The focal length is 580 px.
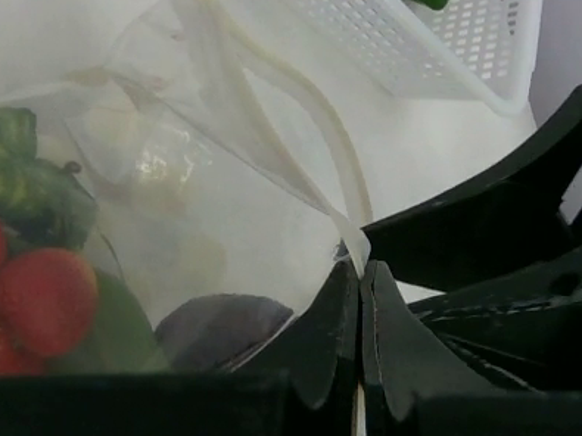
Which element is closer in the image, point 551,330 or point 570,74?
point 551,330

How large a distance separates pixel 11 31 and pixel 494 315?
0.274 metres

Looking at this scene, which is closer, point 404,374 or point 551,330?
point 404,374

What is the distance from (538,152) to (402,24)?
0.554 feet

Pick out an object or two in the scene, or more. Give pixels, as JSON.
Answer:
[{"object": "zip-top bag", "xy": [209, 130]}]

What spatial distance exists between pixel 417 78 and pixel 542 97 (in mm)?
314

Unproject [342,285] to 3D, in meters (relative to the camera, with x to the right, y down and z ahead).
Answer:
(0.011, 0.014, 0.124)

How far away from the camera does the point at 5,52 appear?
30.2 cm

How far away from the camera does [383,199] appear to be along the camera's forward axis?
1.520 feet

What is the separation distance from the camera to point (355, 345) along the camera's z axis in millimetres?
93

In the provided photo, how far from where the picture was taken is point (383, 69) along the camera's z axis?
44.1 centimetres

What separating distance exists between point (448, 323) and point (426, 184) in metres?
0.343

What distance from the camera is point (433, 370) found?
79mm

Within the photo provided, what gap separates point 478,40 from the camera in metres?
0.471

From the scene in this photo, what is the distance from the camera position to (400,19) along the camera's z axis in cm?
34.4

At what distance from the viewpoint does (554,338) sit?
0.167m

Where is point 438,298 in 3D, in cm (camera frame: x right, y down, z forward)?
(4.7, 2.5, 17.9)

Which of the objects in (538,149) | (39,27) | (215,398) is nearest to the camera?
(215,398)
